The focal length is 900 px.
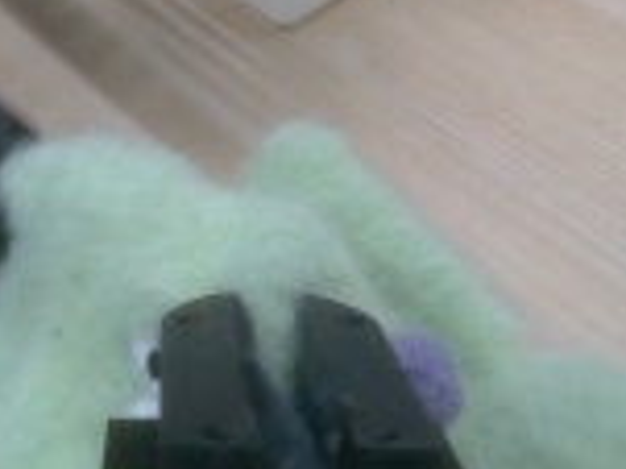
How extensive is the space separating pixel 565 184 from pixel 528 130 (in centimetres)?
1.6

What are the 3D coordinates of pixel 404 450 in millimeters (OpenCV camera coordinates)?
(8, 18, 77)

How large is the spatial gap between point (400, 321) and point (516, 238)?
59 mm

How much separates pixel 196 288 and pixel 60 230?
0.070 feet

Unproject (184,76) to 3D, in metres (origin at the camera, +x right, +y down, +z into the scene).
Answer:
(-0.031, -0.038, 0.218)

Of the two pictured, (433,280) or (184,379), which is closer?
(184,379)

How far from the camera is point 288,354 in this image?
10.6 cm

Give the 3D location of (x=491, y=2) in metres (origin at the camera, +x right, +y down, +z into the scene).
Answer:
(0.040, -0.053, 0.221)

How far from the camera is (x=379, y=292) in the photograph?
0.447 feet

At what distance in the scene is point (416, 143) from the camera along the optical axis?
199 mm

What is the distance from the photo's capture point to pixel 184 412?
79 mm

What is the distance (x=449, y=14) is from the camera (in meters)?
0.220

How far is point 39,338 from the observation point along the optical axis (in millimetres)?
118

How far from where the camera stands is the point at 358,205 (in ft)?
0.493

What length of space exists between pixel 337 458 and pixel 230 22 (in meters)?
0.166

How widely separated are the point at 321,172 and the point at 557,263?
0.169 ft

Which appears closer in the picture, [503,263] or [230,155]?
[503,263]

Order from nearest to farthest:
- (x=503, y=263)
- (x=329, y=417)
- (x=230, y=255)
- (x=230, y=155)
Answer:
(x=329, y=417) < (x=230, y=255) < (x=503, y=263) < (x=230, y=155)

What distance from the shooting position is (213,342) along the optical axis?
0.093 m

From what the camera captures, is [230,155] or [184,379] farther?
[230,155]

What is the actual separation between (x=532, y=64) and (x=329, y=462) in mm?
146

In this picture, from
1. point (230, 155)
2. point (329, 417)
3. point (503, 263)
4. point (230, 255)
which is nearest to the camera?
point (329, 417)

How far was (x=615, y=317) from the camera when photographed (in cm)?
17.1
